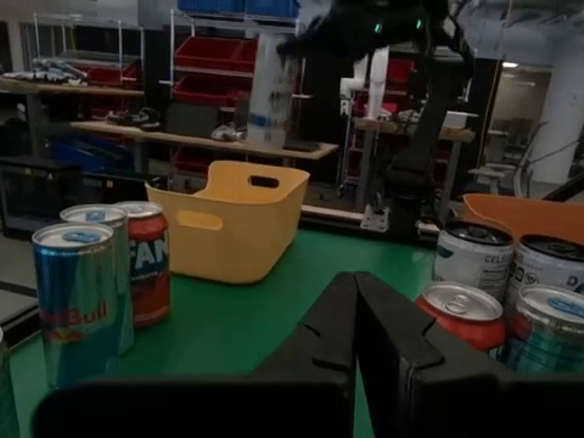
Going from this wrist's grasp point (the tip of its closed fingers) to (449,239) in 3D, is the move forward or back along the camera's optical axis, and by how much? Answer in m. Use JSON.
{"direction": "forward", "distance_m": 0.193}

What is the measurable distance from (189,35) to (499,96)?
3.307m

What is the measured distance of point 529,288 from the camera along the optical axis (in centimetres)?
26.9

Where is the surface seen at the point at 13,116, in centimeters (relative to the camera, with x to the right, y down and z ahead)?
(-245.0, -90.7, 360.3)

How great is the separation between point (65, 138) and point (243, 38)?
1819 mm

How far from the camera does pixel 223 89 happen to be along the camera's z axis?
12.216ft

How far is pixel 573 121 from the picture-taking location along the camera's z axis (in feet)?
13.025

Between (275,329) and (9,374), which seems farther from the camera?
(275,329)

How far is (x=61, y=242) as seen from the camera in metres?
0.286

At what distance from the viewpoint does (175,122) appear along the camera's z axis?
281.0 centimetres

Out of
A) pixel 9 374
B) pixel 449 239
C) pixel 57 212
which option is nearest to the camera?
pixel 9 374

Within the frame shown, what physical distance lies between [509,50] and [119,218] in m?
4.756

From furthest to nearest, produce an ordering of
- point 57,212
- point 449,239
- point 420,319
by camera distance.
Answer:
1. point 57,212
2. point 449,239
3. point 420,319

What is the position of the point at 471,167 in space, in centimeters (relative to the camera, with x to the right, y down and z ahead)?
(149.6, -43.1, 319.7)

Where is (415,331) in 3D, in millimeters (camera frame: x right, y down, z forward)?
(22, 20, 69)

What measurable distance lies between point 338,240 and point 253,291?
0.264 meters

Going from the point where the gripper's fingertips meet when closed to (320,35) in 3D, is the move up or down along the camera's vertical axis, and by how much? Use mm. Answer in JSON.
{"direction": "up", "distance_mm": 251}

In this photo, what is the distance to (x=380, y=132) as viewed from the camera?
2.726m

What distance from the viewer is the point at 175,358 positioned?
1.249 ft

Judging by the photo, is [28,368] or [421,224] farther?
[421,224]

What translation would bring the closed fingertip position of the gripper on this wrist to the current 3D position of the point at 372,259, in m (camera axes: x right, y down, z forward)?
(0.121, 0.049, 0.554)

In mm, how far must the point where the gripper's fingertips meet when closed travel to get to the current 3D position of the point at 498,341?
192

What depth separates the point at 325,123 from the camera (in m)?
3.553

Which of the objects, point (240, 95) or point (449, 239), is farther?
point (240, 95)

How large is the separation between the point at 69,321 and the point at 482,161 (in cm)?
386.4

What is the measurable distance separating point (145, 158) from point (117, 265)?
3.145 metres

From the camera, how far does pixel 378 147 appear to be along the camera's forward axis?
2.952 meters
